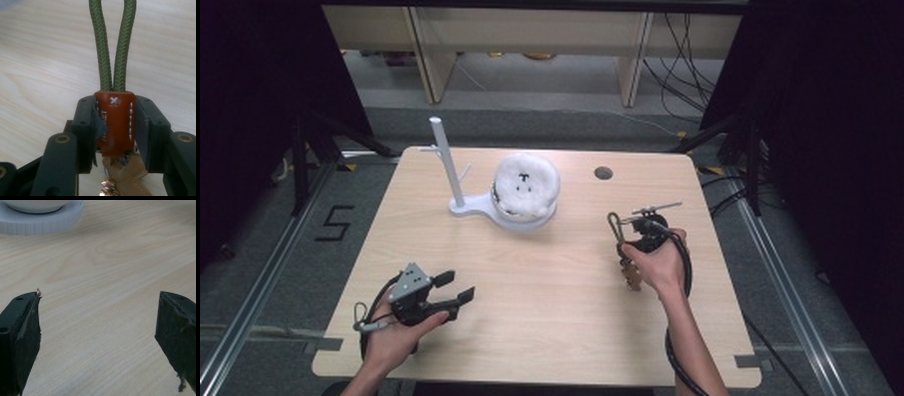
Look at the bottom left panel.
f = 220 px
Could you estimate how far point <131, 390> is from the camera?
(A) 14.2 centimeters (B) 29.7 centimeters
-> A
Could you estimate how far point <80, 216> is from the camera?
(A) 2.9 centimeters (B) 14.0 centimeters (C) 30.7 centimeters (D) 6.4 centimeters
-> C
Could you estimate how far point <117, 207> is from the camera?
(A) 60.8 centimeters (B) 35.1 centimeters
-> B
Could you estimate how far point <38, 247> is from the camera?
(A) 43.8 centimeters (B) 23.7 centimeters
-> B
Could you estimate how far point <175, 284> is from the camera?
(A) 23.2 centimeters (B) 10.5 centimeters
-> A
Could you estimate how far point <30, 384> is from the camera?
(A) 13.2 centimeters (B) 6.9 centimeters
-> A
